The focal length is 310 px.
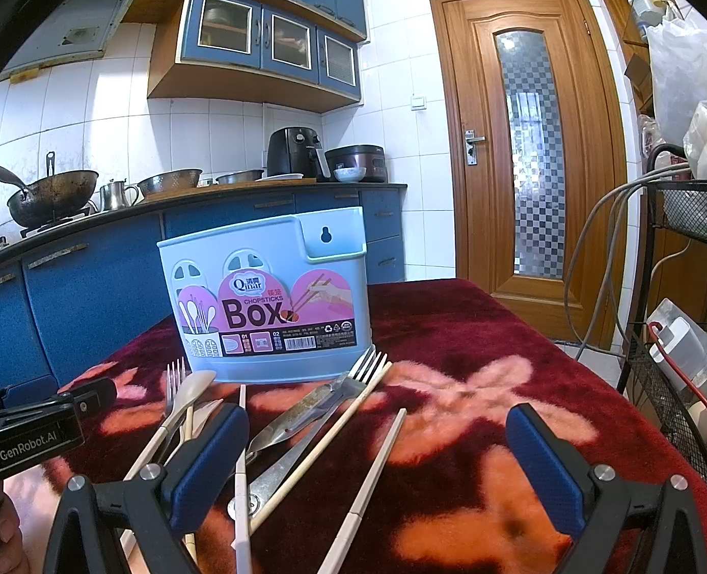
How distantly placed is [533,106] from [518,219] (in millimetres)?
593

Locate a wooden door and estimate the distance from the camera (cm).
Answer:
(527,157), 123.0 cm

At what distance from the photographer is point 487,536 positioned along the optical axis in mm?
92

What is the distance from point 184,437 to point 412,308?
324mm

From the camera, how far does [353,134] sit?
172.1 centimetres

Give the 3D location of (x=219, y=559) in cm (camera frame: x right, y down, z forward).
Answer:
(-6.4, 11.9, 9.0)

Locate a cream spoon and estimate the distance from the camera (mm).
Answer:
(194, 389), 218 mm

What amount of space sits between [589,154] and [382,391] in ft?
4.92

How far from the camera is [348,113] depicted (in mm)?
1695

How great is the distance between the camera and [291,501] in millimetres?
129

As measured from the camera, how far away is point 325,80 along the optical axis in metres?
1.35

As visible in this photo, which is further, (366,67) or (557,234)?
(366,67)

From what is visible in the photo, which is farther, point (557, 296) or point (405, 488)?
point (557, 296)

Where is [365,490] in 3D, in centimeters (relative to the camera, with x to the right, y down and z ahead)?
(0.5, 9.8, 12.7)

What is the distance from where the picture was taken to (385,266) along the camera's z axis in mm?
1565

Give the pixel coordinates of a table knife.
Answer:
(298, 417)

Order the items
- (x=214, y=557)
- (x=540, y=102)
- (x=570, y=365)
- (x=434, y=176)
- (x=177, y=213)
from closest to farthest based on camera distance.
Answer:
(x=214, y=557)
(x=570, y=365)
(x=177, y=213)
(x=540, y=102)
(x=434, y=176)

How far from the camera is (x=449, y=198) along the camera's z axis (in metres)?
1.52

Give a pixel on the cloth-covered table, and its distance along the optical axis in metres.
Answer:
[476, 330], 0.330 metres

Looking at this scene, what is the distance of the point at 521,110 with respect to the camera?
46.04 inches

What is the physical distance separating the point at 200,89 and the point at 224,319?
4.340ft
